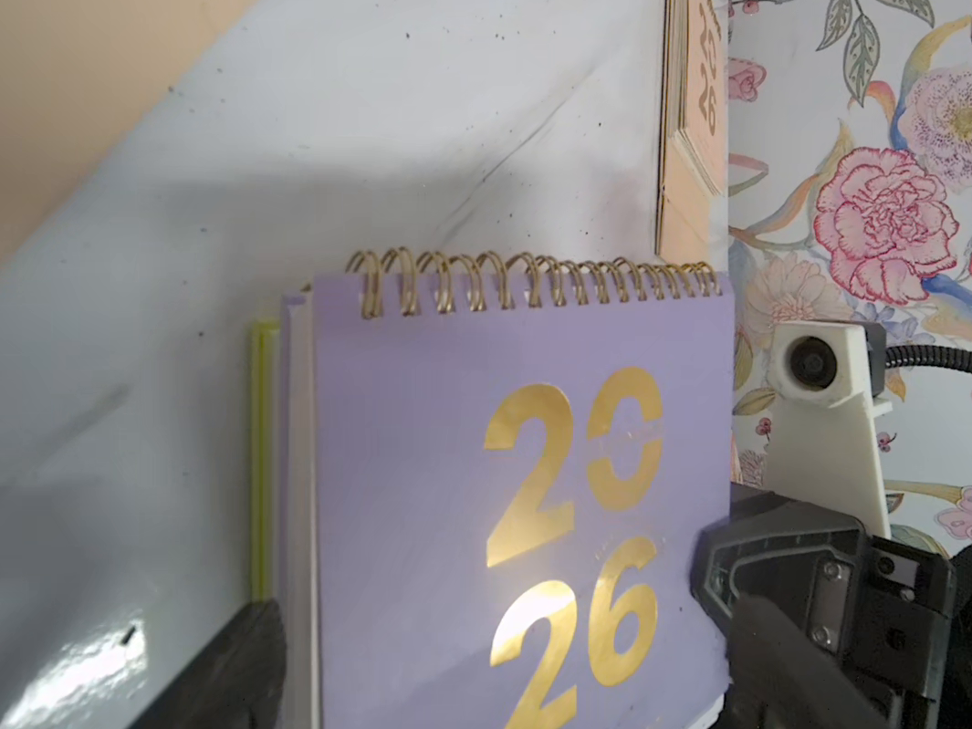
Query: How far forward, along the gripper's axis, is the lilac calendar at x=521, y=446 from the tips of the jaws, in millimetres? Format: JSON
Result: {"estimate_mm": 47}
